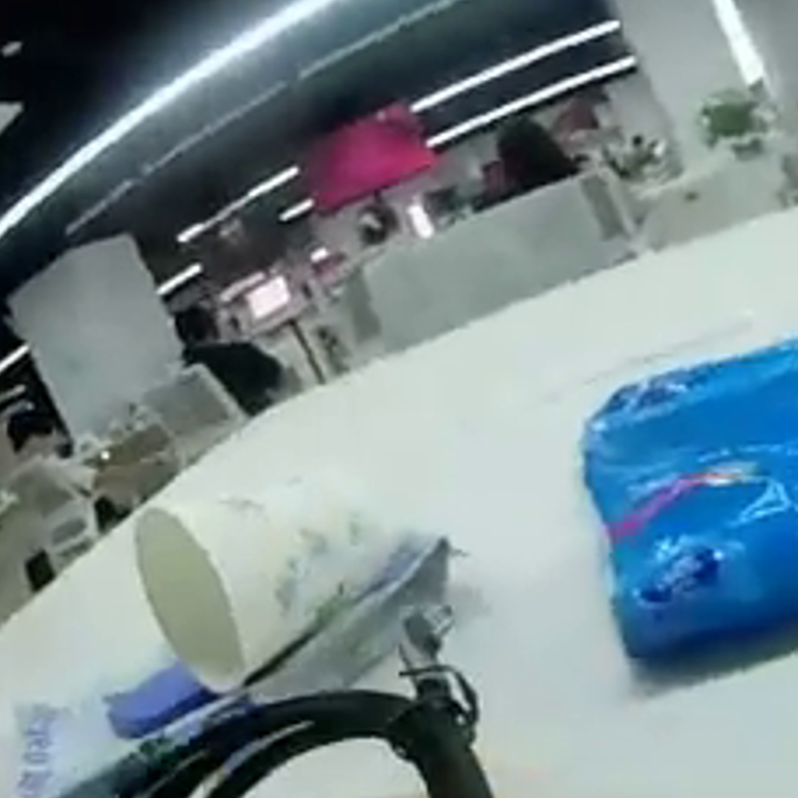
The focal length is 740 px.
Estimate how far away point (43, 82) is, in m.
2.95
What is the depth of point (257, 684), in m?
0.25
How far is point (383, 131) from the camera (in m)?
3.34
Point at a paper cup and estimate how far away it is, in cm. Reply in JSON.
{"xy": [239, 565], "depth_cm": 23.2}
